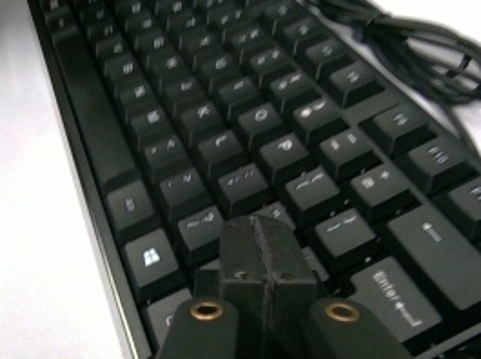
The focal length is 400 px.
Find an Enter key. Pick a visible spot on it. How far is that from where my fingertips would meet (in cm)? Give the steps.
Where the fingertips would meet: pixel (243, 240), depth ≈ 11.2 cm
Enter key: pixel (396, 300), depth ≈ 10.7 cm
Ahead = object depth − fingertip depth = 10.7 − 11.2 = -0.5 cm
Right of the fingertips ≈ 4.2 cm
Down from the fingertips ≈ 1.6 cm
Total distance = √(ahead² + right² + down²) = √((-0.5)² + 4.2² + 1.6²) = 4.5 cm
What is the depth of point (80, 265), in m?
0.152
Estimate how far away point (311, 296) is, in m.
0.069
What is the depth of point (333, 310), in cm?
6.6
